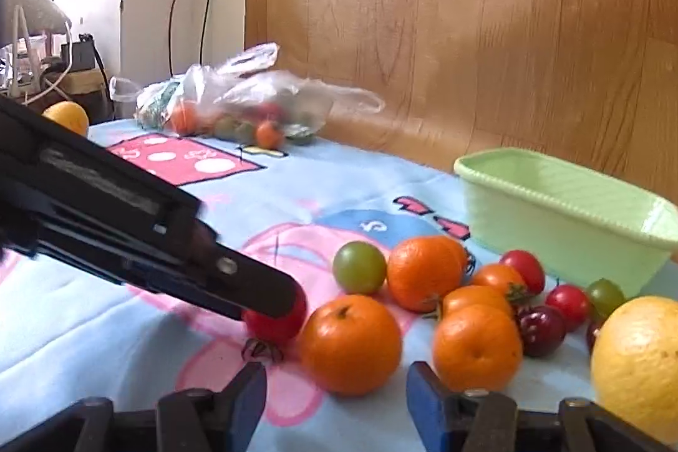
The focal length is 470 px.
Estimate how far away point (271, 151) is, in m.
0.483
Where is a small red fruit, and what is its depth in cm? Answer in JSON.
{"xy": [271, 330], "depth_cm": 19.0}
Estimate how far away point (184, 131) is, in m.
0.518
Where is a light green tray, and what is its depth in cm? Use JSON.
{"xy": [586, 224], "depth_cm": 25.1}
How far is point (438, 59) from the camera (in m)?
0.488
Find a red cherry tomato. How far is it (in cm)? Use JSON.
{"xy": [569, 299], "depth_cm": 22.3}
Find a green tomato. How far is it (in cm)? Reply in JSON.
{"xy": [357, 265], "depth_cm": 23.8}
